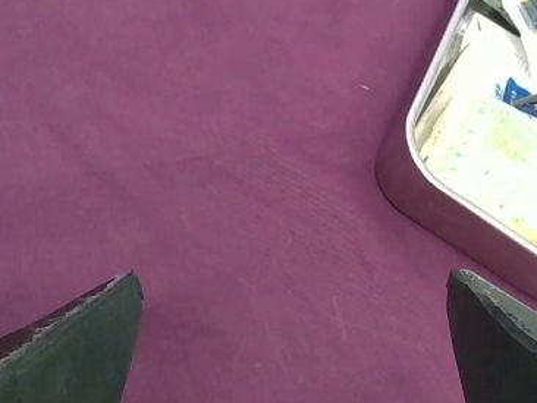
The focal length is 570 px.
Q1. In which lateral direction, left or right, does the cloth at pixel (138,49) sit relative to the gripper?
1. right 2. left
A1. 2

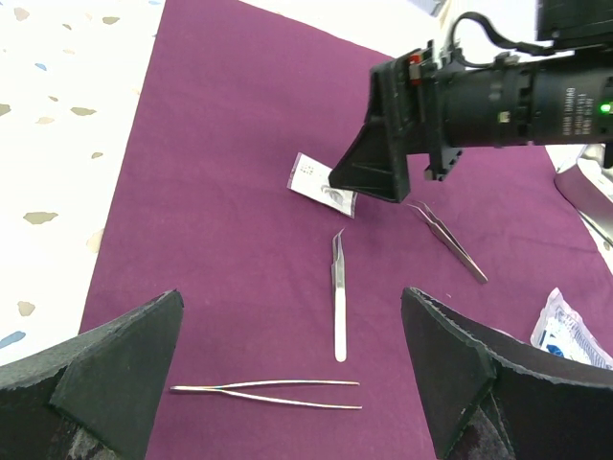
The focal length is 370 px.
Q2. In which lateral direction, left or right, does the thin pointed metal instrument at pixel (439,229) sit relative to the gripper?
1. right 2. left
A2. 1

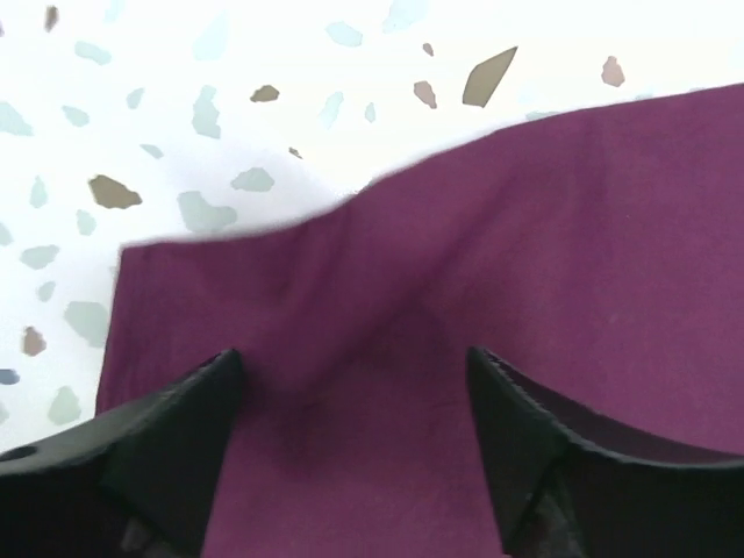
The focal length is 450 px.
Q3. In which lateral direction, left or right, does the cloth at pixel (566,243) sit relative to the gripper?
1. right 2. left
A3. 1

